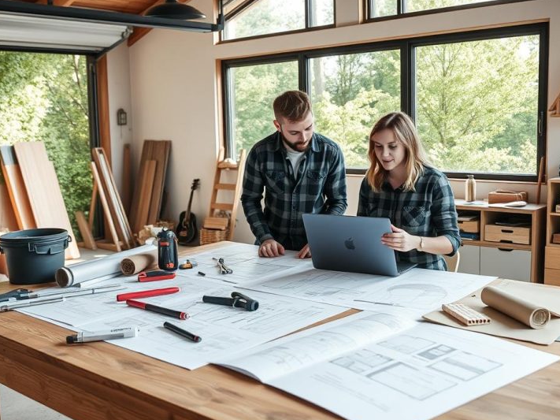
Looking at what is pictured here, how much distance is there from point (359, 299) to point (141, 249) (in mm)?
1088

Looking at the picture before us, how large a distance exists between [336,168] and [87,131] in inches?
205

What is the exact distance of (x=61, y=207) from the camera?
274 inches

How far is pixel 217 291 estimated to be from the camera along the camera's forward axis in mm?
2270

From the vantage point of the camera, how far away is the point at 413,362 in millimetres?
1520

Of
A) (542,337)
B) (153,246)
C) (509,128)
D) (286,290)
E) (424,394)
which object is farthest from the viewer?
(509,128)

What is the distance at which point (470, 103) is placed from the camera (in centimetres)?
554

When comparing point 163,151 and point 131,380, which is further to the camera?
point 163,151

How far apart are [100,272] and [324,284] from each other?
88cm

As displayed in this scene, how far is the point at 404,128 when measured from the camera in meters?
2.69

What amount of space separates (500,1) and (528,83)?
0.69 meters

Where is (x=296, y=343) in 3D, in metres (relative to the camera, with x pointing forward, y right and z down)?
(1.61, 0.04, 0.34)

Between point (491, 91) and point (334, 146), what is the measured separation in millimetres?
2709

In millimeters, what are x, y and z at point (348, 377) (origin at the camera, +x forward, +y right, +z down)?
(1439, 154, 378)

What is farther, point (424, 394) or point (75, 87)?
point (75, 87)

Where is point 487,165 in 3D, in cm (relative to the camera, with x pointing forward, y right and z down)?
(552, 179, -38)

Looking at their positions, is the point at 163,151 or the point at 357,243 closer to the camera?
the point at 357,243

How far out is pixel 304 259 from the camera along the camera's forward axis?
2.82 metres

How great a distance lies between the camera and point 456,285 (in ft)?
7.35

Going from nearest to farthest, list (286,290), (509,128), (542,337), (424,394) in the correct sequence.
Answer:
(424,394) < (542,337) < (286,290) < (509,128)

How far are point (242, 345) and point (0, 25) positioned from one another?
5.69m

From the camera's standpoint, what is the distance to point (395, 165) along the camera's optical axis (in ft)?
8.98

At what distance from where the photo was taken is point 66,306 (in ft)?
7.05
